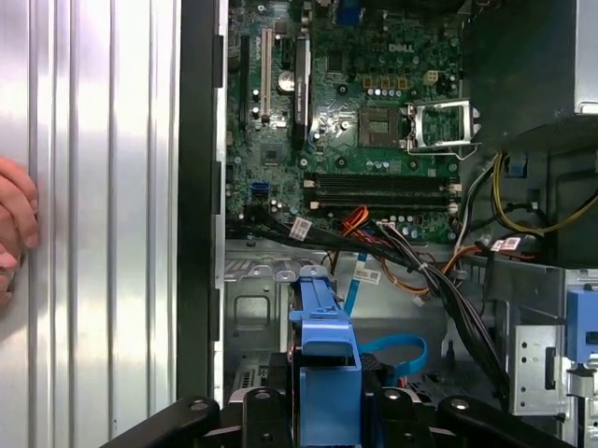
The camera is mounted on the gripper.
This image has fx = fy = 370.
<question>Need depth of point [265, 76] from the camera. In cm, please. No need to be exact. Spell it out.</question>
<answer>Thirty-six centimetres</answer>
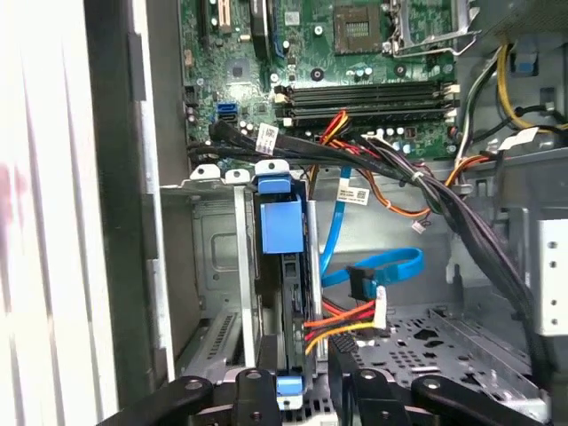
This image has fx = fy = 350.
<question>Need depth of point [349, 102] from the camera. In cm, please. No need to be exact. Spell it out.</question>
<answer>Thirty-one centimetres</answer>
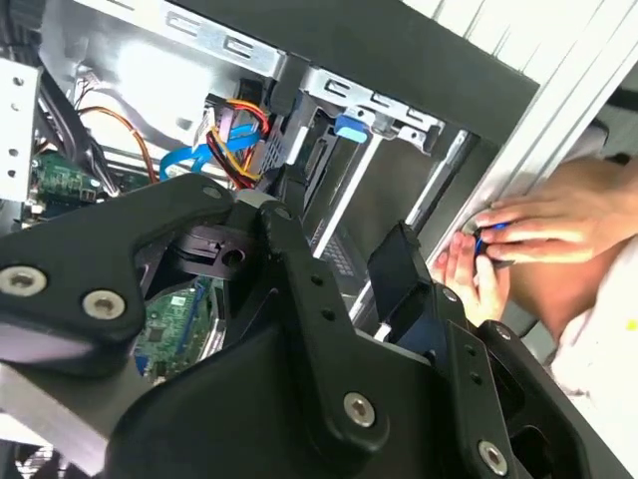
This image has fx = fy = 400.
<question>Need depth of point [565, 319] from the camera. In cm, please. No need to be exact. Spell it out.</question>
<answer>Sixty-five centimetres</answer>
